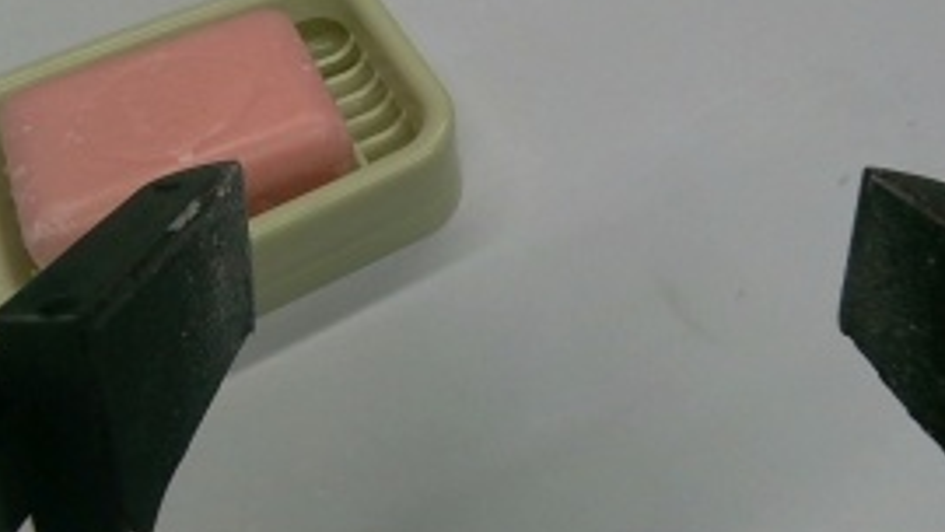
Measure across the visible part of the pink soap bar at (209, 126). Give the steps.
Physical size ≈ 7.5 cm
Edges: (11, 192), (324, 88)
Size in the image = sqrt((324 - 11)^2 + (192 - 88)^2) = 330 px
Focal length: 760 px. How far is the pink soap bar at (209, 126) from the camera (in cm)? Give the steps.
Distance = focal length * physical size / size in the image = 760 * 7.5 / 330 = 17.3 cm
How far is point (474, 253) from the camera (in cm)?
21.3
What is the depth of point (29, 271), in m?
0.180
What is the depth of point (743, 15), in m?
0.270
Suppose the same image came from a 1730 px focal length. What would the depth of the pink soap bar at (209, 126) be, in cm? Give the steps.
Distance = focal length * physical size / size in the image = 1730 * 7.5 / 330 = 39.3 cm
